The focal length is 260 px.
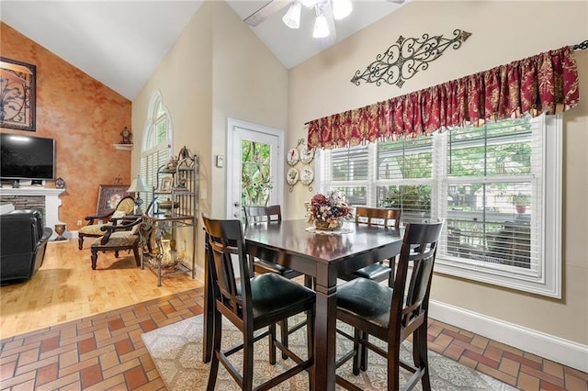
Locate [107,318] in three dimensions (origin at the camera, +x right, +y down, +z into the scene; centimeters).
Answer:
(-171, 112, 236)

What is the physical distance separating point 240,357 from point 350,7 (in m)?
2.69

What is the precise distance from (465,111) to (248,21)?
2.05 meters

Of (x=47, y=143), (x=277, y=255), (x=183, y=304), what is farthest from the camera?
(x=47, y=143)

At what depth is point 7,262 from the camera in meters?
2.92

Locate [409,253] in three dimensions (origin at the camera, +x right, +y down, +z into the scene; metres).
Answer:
(0.52, 0.26, 1.16)

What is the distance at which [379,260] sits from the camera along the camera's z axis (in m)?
1.45

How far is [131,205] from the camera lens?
5.43 meters

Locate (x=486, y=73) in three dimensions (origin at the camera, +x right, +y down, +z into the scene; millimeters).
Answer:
(1563, -988, 2092)

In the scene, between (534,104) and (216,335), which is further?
(534,104)

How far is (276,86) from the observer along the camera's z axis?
12.7ft

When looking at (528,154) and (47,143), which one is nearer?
(528,154)

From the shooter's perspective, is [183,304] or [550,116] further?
[183,304]

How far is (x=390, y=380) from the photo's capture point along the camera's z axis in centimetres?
119

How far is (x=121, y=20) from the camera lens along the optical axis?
389 cm

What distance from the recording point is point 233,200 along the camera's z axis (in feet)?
11.2

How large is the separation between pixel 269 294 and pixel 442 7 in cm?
293

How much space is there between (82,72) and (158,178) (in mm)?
3812

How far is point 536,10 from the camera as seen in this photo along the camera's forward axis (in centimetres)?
192

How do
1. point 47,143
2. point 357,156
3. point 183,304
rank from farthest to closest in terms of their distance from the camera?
point 47,143 > point 357,156 > point 183,304

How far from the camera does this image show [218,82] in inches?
126

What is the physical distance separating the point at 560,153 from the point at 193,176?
3.70 meters

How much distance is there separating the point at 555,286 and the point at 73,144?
812 centimetres
